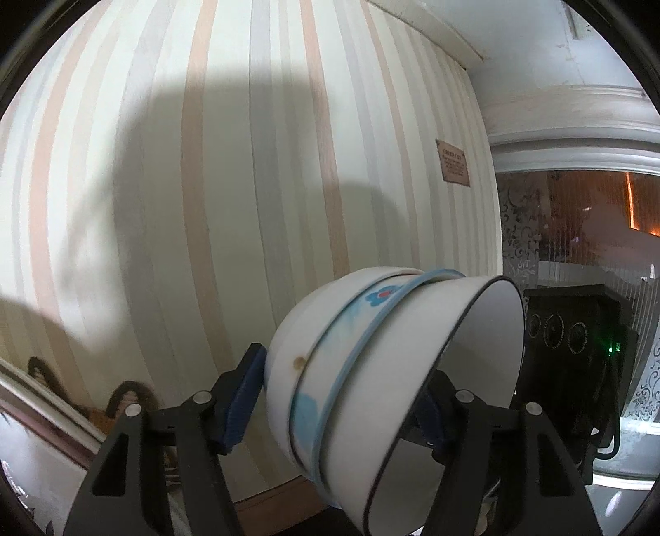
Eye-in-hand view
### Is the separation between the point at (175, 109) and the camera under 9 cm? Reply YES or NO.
NO

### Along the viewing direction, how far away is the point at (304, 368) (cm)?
8.6

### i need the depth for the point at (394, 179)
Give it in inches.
9.6

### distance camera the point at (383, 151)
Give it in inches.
9.1

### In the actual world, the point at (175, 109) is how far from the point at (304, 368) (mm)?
180

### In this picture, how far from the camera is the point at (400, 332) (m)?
0.076

